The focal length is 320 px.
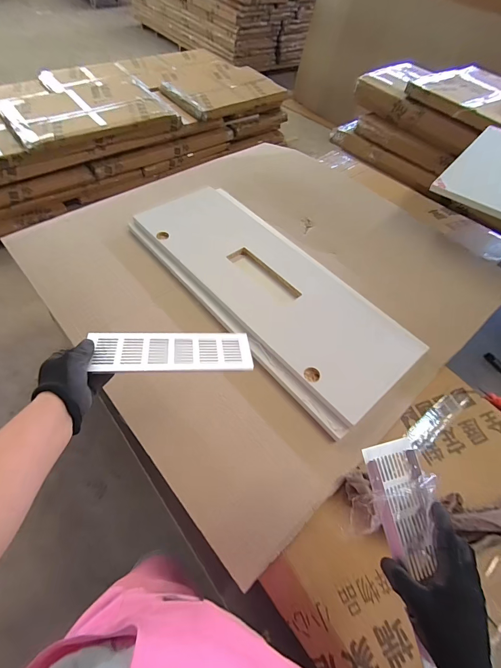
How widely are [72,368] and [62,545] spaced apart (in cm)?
104.1

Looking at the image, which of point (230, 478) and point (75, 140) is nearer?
point (230, 478)

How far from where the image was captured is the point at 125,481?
4.056 ft

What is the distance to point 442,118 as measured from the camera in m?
1.194

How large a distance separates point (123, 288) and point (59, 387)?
48.9 centimetres

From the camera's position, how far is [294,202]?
102.5cm

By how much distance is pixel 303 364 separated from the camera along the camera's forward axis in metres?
0.691

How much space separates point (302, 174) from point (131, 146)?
1.578 m

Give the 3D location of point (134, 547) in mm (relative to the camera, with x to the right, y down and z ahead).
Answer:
(-425, 780, 1185)

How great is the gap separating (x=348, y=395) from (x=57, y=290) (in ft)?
2.322

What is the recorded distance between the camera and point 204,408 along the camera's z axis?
62.9 centimetres

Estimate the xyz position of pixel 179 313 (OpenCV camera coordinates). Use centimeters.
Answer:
(-17.1, -5.0, 78.3)

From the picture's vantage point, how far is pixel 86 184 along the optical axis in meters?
2.059

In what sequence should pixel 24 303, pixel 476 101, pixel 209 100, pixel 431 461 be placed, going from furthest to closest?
pixel 209 100 → pixel 24 303 → pixel 476 101 → pixel 431 461

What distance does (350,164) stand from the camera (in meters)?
1.207

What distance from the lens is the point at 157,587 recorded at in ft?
1.786

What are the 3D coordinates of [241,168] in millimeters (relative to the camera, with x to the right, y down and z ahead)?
(-30, -553, 1079)

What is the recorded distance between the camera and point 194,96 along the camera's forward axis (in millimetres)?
2335

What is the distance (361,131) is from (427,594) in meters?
1.581

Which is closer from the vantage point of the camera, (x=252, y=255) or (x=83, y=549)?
(x=252, y=255)

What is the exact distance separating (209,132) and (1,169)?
135.4cm

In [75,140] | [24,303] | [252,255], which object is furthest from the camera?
[75,140]

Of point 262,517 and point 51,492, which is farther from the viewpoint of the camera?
point 51,492
